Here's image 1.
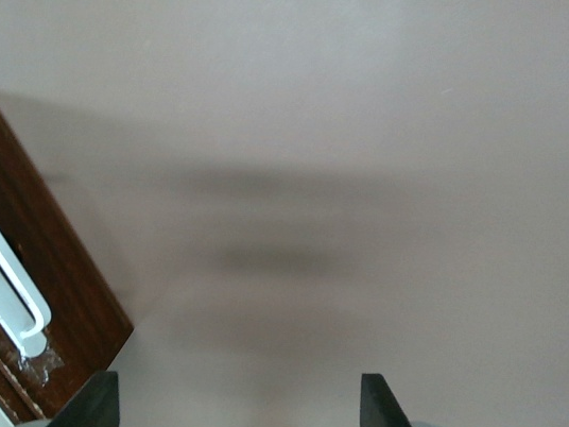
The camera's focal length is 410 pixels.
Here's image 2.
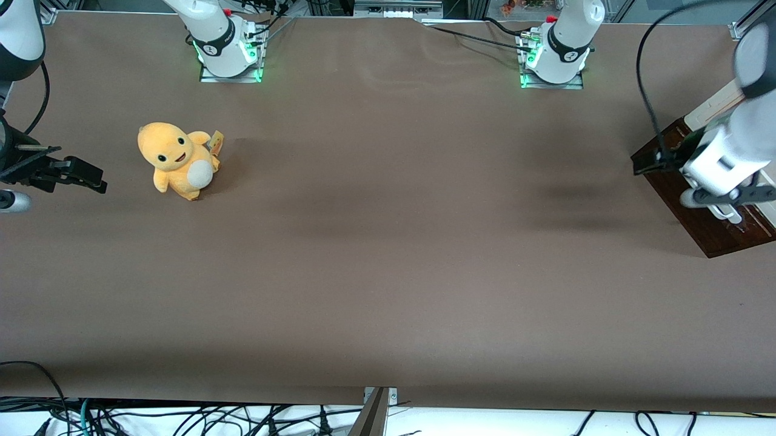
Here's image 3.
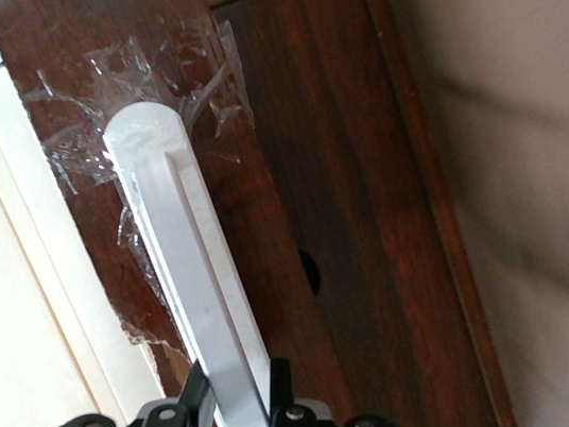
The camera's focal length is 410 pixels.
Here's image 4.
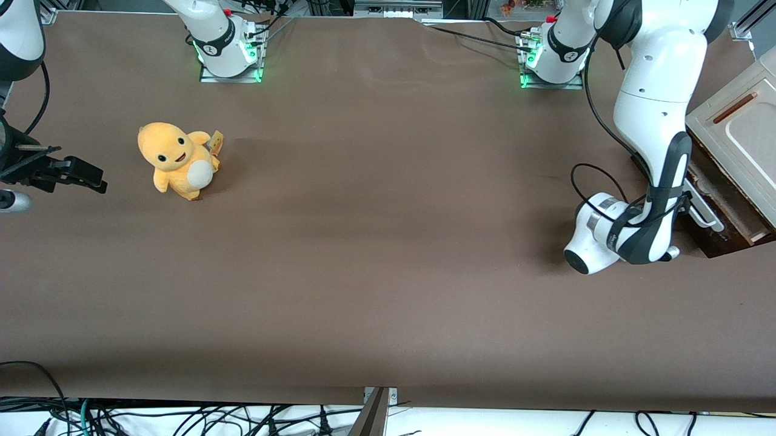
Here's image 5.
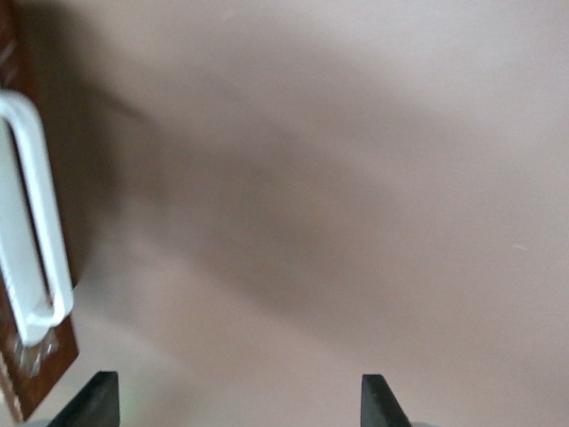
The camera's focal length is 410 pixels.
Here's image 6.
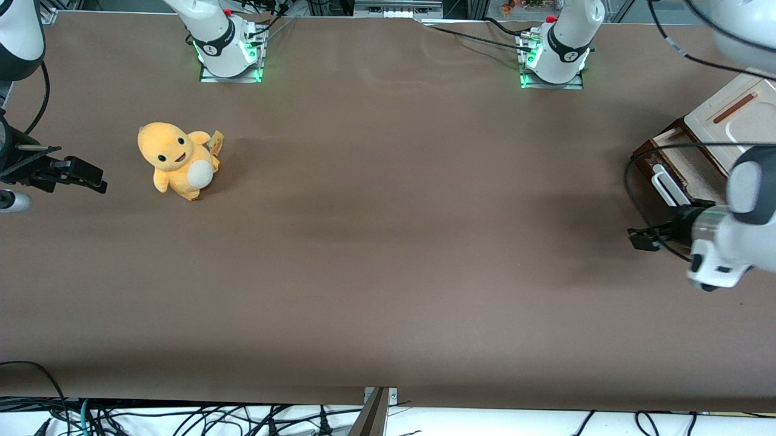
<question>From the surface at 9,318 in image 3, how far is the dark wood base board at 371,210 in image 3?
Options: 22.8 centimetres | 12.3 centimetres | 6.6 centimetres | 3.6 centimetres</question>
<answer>22.8 centimetres</answer>
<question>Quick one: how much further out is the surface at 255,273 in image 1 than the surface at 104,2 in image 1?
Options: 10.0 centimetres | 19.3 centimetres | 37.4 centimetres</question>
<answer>10.0 centimetres</answer>
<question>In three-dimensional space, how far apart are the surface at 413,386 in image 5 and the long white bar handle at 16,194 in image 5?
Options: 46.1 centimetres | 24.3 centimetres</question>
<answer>46.1 centimetres</answer>
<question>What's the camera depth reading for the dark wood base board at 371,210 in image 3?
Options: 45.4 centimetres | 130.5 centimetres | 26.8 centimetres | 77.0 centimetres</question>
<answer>26.8 centimetres</answer>
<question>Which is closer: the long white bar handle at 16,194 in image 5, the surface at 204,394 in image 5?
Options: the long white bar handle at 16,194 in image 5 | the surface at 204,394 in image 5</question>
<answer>the long white bar handle at 16,194 in image 5</answer>
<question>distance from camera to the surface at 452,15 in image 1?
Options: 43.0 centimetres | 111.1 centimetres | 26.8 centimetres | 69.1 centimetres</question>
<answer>43.0 centimetres</answer>
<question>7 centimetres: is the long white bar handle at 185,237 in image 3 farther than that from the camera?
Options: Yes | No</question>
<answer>Yes</answer>
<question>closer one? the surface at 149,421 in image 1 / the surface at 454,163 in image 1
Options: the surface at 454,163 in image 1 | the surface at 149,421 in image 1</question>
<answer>the surface at 454,163 in image 1</answer>
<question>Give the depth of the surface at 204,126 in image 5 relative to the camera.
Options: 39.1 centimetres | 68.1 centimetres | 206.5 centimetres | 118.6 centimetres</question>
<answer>39.1 centimetres</answer>
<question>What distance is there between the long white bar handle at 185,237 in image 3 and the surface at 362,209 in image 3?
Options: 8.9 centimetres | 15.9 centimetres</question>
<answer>15.9 centimetres</answer>
